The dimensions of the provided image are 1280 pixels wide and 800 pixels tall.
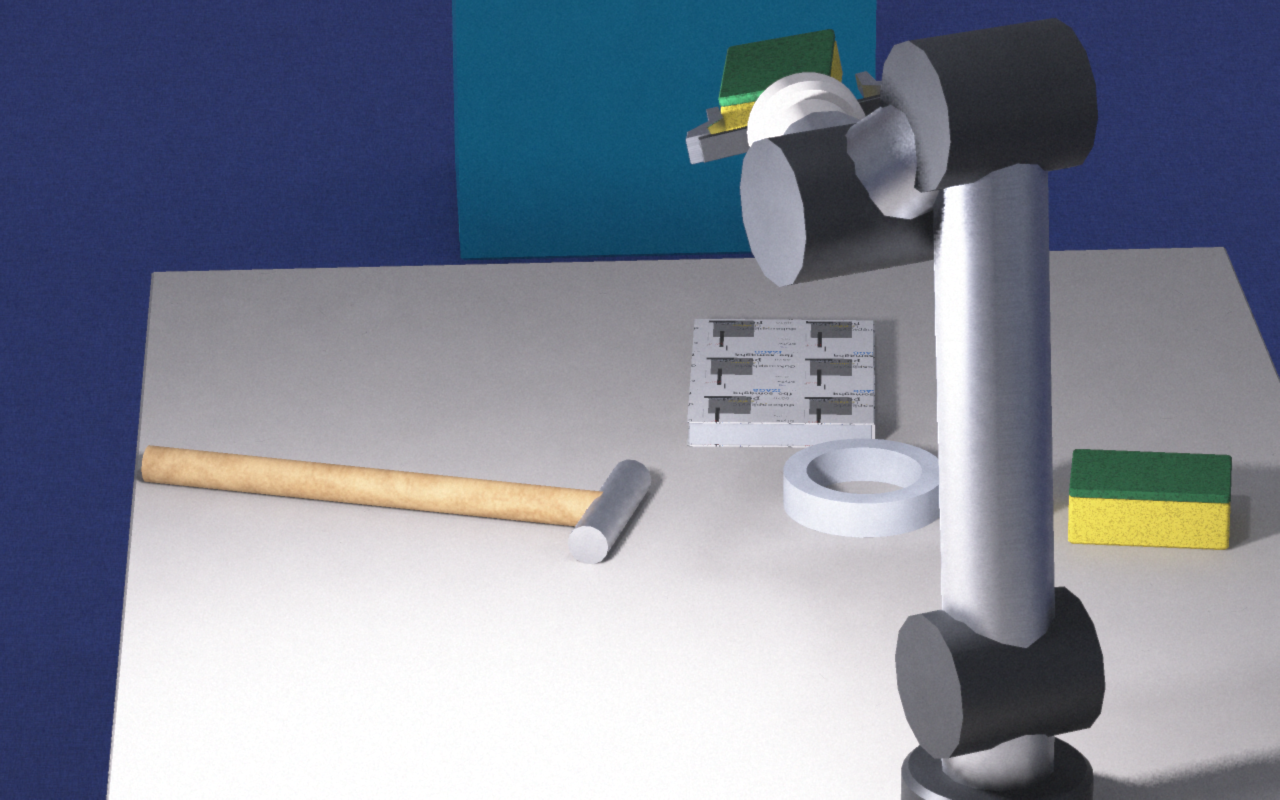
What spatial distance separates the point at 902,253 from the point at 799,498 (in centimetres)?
51.4

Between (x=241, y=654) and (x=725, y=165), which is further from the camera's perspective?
(x=725, y=165)

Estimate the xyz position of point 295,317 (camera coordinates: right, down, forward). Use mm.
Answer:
(-246, -59, 3861)

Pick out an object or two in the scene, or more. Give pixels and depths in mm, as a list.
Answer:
- book (781, 382): 3699 mm
- hammer (417, 491): 3531 mm

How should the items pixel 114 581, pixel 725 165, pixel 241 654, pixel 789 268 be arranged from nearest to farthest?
pixel 789 268, pixel 241 654, pixel 114 581, pixel 725 165

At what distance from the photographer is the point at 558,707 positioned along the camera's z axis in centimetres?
327.8

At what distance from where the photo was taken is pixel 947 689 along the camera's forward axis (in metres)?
3.06

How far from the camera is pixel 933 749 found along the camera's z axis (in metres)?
3.09

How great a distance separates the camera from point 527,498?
351.4 cm

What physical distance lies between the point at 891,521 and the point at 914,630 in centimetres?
41.8

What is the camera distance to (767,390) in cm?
368.6

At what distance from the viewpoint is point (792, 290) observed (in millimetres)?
3904

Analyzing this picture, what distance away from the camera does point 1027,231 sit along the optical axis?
299.1cm

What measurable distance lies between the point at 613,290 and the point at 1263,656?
73.6cm

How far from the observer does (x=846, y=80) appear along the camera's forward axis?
554.8 centimetres

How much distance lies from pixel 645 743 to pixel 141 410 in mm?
620

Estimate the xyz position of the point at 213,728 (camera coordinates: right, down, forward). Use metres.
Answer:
(-0.257, 0.198, 3.254)

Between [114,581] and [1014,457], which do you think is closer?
[1014,457]
